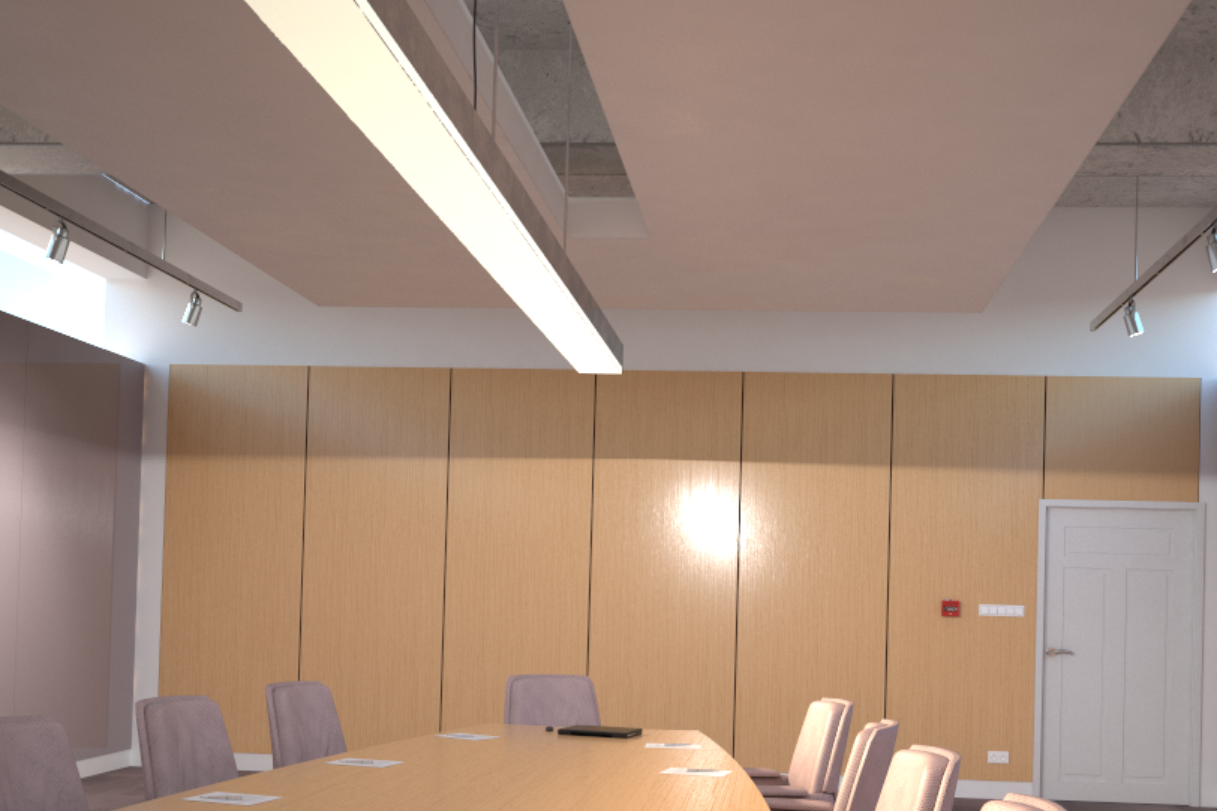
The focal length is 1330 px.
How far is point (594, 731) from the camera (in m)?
5.92
